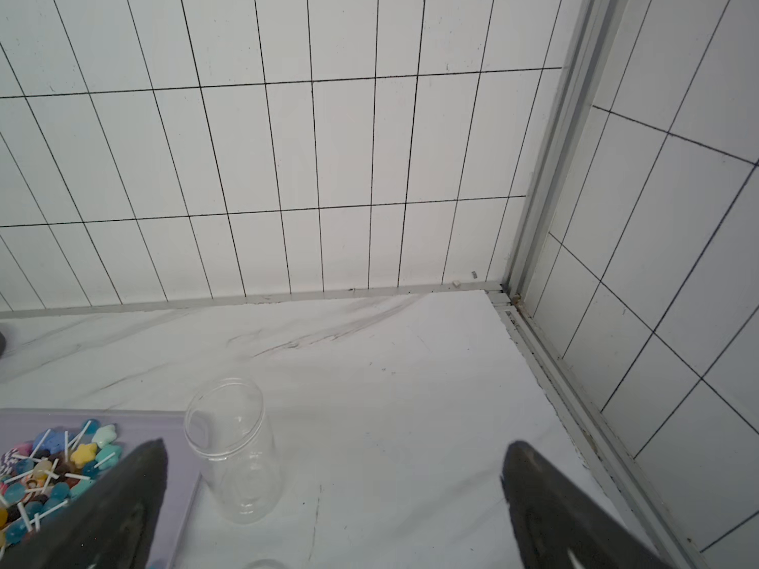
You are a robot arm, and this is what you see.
fingertip approach distance the tray at (154, 429) (mm) = 208
left or right from the jaws to the tray at (154, 429) = left
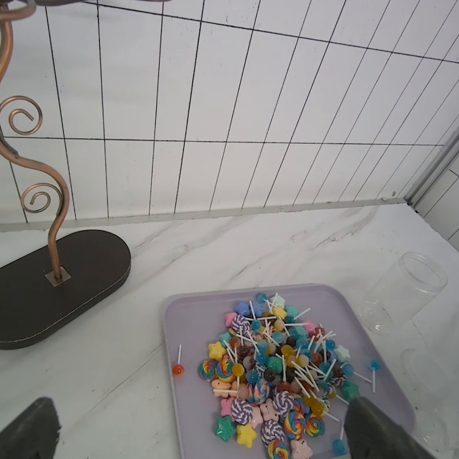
fingertip approach distance the candies at (274, 375) (mm) = 185
left or right from the jaws to the candies at (274, 375) = right
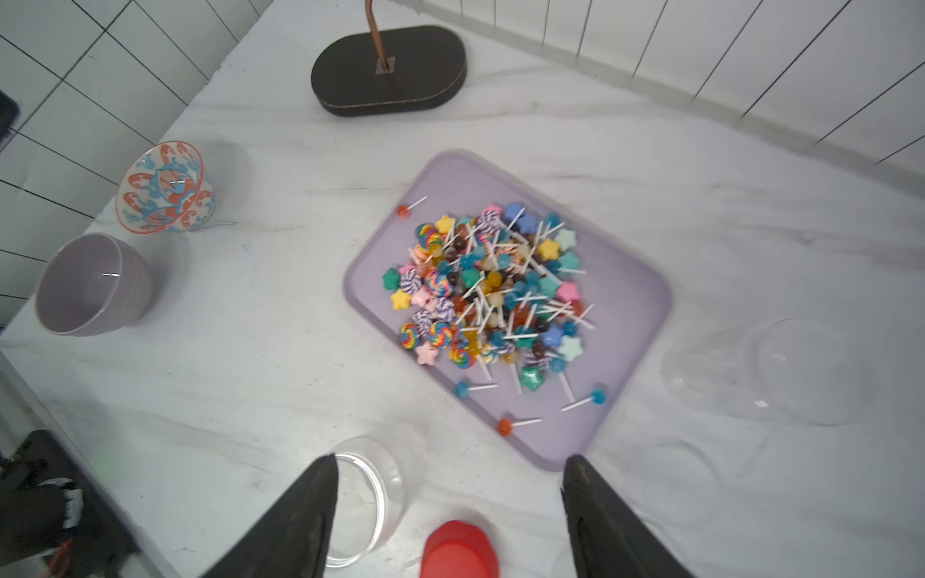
fingertip approach distance the red lid (mm) = 93
